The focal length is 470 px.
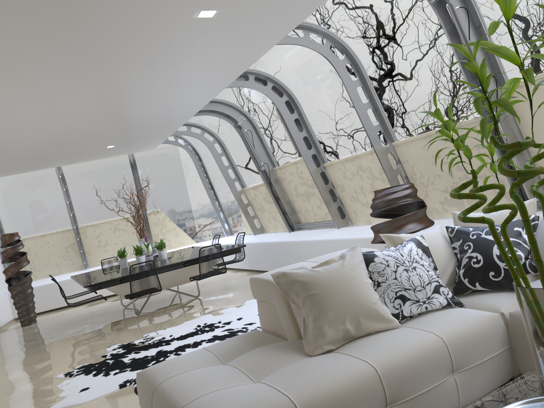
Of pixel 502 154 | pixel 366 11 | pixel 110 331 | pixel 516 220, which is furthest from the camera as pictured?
pixel 110 331

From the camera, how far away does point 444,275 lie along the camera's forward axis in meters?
3.14

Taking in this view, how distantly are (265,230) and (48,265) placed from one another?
507 cm

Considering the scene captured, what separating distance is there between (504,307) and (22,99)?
4.70 meters

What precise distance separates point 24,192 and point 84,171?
1324mm

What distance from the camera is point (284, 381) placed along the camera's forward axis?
230 centimetres

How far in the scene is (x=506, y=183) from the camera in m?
4.73

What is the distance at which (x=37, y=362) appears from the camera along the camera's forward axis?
589cm

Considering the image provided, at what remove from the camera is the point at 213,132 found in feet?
31.6

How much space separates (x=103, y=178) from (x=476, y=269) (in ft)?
30.4

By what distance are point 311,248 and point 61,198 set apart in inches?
244

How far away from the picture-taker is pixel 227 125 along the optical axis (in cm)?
902

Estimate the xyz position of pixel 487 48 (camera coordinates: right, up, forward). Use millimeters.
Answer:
(663, 477, 1446)

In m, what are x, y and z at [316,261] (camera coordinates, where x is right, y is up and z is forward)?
(0.33, -0.42, 3.50)

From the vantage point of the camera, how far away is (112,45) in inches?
155

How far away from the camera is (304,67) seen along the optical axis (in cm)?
632

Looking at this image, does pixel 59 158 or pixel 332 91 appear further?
pixel 59 158

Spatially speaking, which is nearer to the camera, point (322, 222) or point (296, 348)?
point (296, 348)

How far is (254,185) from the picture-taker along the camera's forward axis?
31.2 feet

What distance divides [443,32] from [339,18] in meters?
1.16

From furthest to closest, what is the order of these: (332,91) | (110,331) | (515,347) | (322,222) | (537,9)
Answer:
(322,222), (110,331), (332,91), (537,9), (515,347)

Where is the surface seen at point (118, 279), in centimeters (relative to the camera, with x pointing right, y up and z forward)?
(-216, -106, 663)
